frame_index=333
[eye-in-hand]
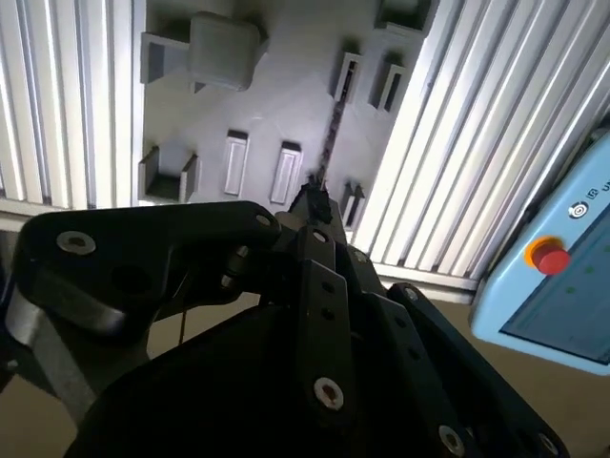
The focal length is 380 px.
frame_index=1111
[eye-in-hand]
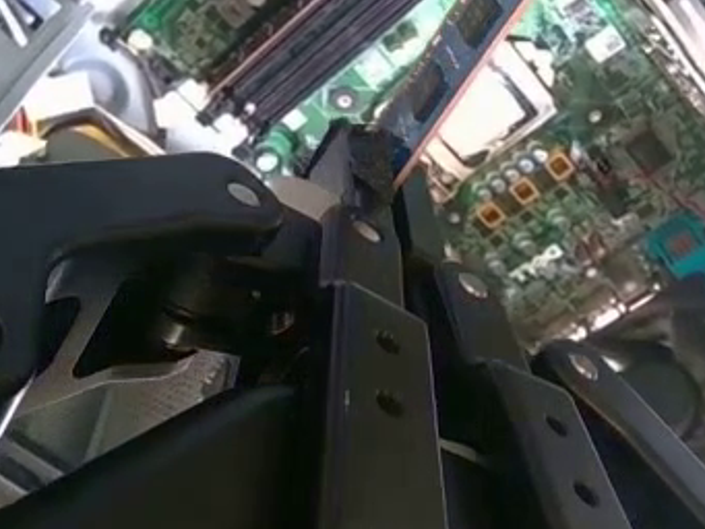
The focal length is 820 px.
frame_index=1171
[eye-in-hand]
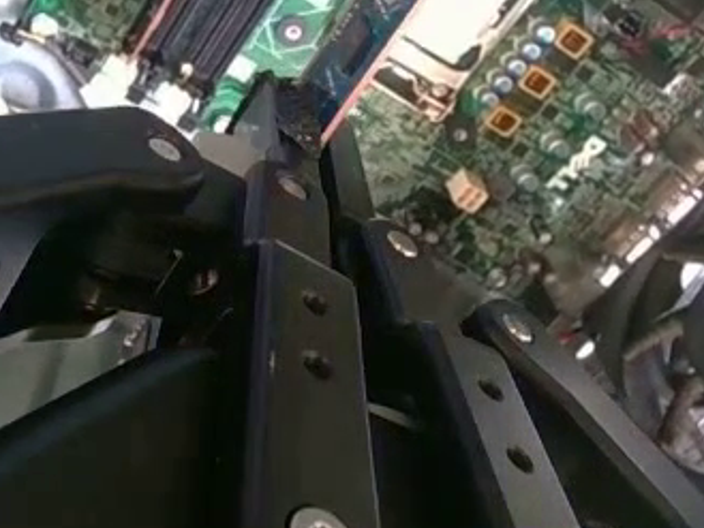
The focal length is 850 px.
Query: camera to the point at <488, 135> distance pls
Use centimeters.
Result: 32.0 cm.
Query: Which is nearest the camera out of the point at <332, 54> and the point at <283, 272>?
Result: The point at <283, 272>.
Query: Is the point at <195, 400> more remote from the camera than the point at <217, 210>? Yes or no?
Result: No.
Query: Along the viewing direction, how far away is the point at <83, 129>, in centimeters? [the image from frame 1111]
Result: 34.0 cm.
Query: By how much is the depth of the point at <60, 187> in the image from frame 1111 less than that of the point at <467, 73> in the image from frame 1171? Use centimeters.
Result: 20.6 cm.
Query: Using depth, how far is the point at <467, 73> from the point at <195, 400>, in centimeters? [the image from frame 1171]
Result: 23.7 cm.
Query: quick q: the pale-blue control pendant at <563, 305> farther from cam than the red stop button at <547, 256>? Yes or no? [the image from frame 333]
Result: Yes.
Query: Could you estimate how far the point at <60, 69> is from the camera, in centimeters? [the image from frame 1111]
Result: 31.8 cm.
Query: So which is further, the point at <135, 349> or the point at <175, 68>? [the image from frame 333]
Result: The point at <175, 68>.
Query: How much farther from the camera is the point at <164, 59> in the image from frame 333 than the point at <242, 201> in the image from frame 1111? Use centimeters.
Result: 17.7 cm.
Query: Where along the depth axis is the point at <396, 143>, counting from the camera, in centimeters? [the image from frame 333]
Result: 33.9 cm.
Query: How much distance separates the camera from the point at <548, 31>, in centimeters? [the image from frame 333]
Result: 29.7 cm.
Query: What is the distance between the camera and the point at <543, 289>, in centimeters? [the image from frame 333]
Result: 39.0 cm.
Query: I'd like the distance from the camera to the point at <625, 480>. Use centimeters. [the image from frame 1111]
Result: 10.5 cm.
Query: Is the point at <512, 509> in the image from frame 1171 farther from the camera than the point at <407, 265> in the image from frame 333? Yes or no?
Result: No.
